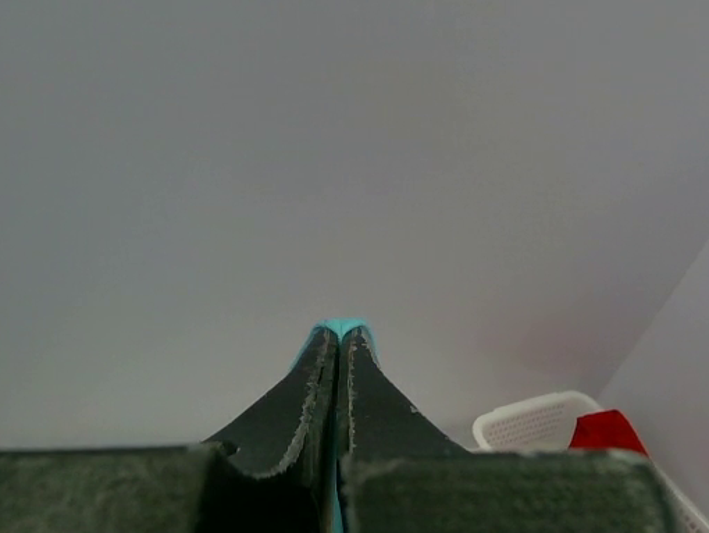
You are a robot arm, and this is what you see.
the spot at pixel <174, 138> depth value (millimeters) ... 472
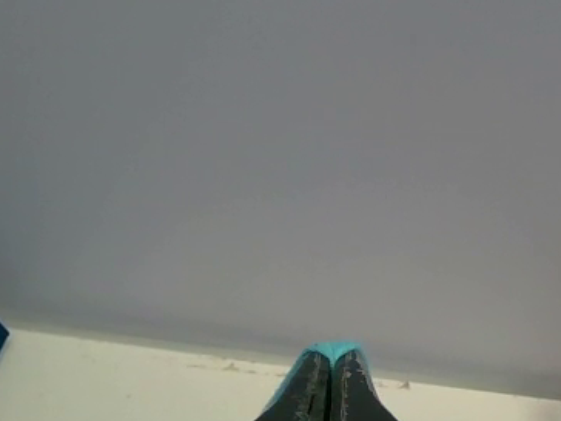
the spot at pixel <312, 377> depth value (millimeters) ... 123
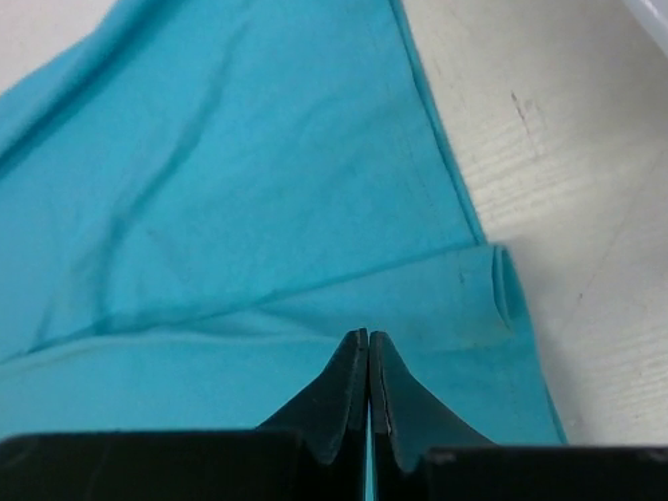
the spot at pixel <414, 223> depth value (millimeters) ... 218
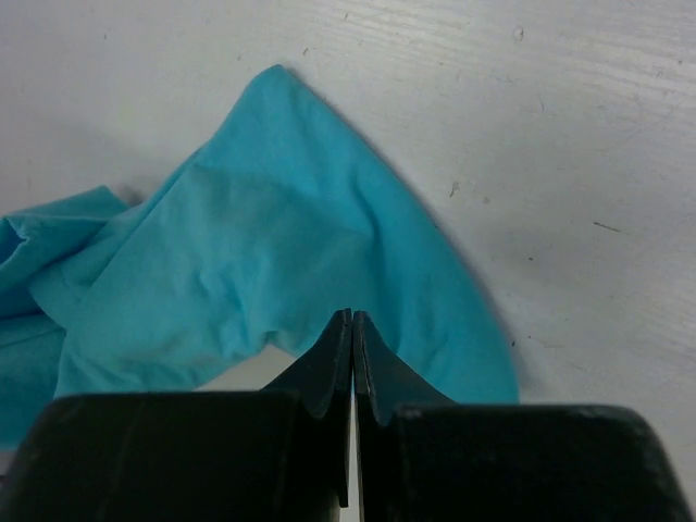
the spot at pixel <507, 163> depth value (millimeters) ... 181
